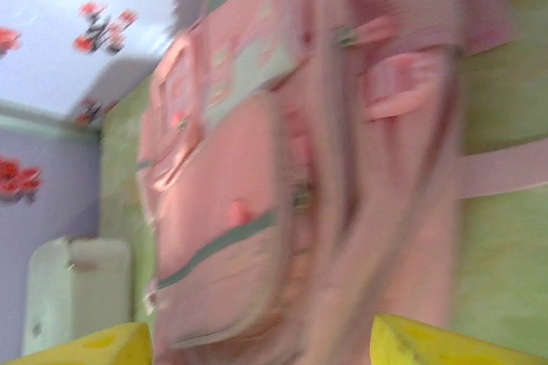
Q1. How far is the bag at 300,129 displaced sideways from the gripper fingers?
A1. right 2.4 cm

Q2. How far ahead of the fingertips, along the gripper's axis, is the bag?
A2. 13.3 cm

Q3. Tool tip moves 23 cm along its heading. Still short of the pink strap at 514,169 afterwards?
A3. no

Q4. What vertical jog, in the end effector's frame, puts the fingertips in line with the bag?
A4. up 1.7 cm

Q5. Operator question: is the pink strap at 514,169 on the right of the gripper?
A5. yes

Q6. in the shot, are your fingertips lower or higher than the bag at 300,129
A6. lower

